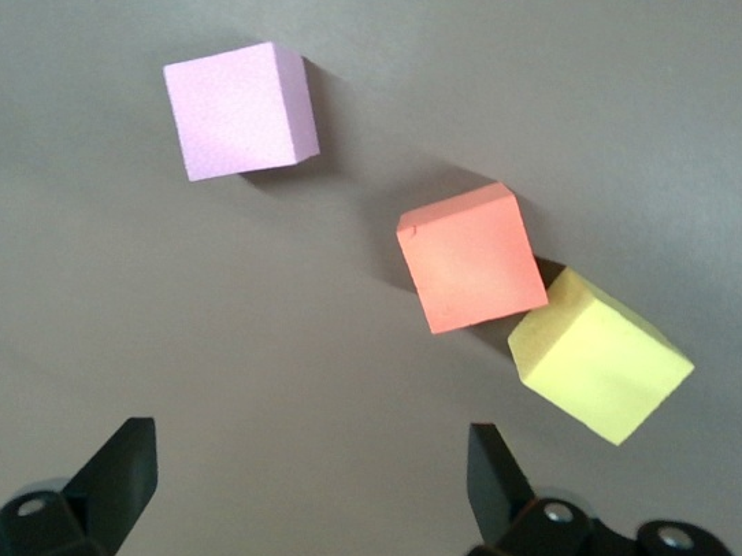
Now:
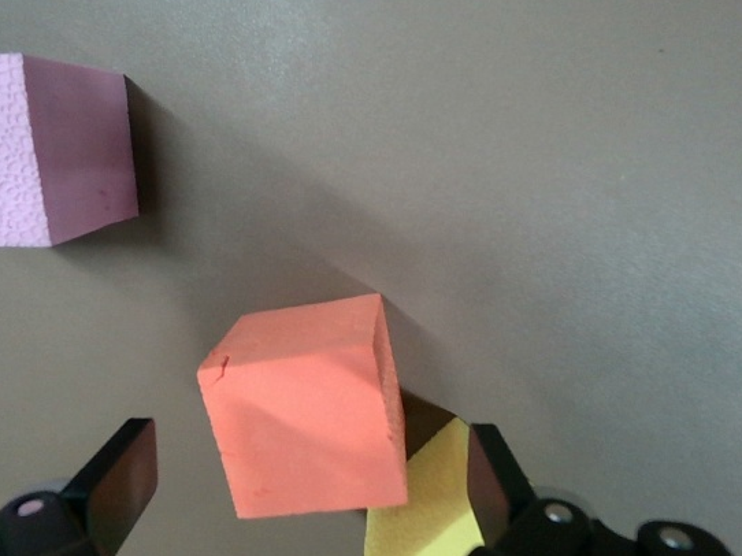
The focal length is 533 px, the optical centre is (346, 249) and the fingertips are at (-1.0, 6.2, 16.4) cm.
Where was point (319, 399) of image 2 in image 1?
[481, 239]
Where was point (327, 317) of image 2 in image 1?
[470, 198]
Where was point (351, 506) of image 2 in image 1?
[510, 311]
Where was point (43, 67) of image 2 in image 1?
[279, 50]
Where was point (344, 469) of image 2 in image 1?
[502, 286]
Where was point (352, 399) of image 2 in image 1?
[503, 236]
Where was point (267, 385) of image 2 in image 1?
[445, 236]
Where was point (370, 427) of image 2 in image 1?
[517, 254]
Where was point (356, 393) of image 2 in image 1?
[506, 231]
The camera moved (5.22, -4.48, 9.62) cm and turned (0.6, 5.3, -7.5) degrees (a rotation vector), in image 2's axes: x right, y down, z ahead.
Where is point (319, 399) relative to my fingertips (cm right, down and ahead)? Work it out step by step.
In image 1: (481, 239)
Lens distortion: small
Corrected for the turn = (481, 239) rotated by (-0.6, -5.3, 7.5) degrees = (430, 259)
Shift in y = 259 - 399 = -140 px
Pixels from centre = 259 - 249 = 10 px
Depth = (focal length * move down - pixels from centre * move ahead) / shift = (533 * (-4.48) - 10 * 9.62) / (-140) = (-2387.84 - 96.2) / (-140) = -2484.04 / (-140) = 17.7 cm
Right of the camera = (x - centre x) * depth / focal length = (319 - 346) * 17.7 / 533 = -0.9 cm
Down from the camera = (y - centre y) * depth / focal length = (399 - 249) * 17.7 / 533 = 5.0 cm
From the fingertips = (right, down, depth) - fingertips = (-0.9, 5.0, 17.7) - (-1.0, 6.2, 16.4) = (0.1, -1.2, 1.3) cm
Would closing now pinch that exact spot? maybe
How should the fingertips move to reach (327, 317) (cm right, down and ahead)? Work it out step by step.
In image 1: (470, 198)
Lens distortion: small
Corrected for the turn = (470, 198) rotated by (-0.6, -5.3, 7.5) degrees = (424, 218)
Shift in y = 218 - 317 = -99 px
Pixels from centre = 218 - 249 = -31 px
Depth = (focal length * move down - pixels from centre * move ahead) / shift = (533 * (-4.48) - (-31) * 9.62) / (-99) = (-2387.84 - (-298.22)) / (-99) = -2089.62 / (-99) = 21.1 cm
Right of the camera = (x - centre x) * depth / focal length = (327 - 346) * 21.1 / 533 = -0.8 cm
Down from the camera = (y - centre y) * depth / focal length = (317 - 249) * 21.1 / 533 = 2.7 cm
From the fingertips = (right, down, depth) - fingertips = (-0.8, 2.7, 21.1) - (-1.0, 6.2, 16.4) = (0.2, -3.5, 4.7) cm
Would closing now pinch that exact spot? no
